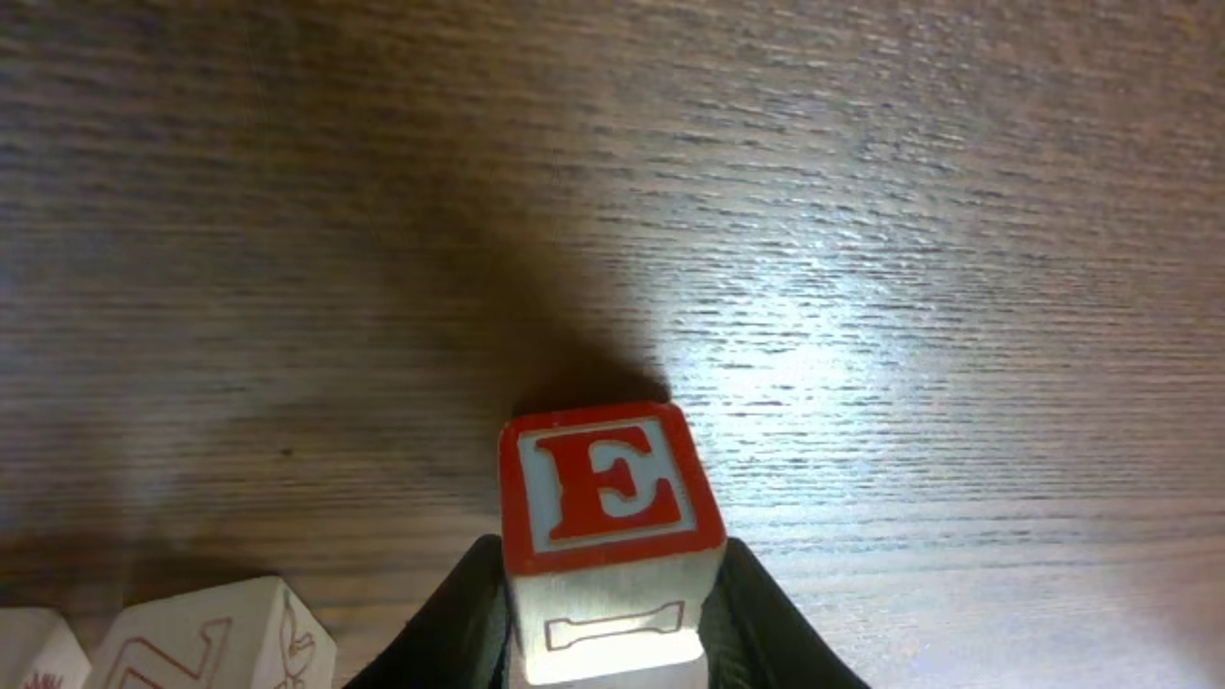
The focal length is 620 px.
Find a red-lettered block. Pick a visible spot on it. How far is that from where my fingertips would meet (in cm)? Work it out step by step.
Where the fingertips would meet: pixel (605, 570), depth ≈ 9.5 cm
Red-lettered block: pixel (615, 538), depth ≈ 8.1 cm
Ahead = object depth − fingertip depth = 8.1 − 9.5 = -1.4 cm
Right of the fingertips ≈ 0.1 cm
Down from the fingertips ≈ -0.9 cm
Total distance = √(ahead² + right² + down²) = √((-1.4)² + 0.1² + (-0.9)²) = 1.7 cm
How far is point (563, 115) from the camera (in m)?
0.075
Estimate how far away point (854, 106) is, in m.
0.081
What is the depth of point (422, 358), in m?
0.092
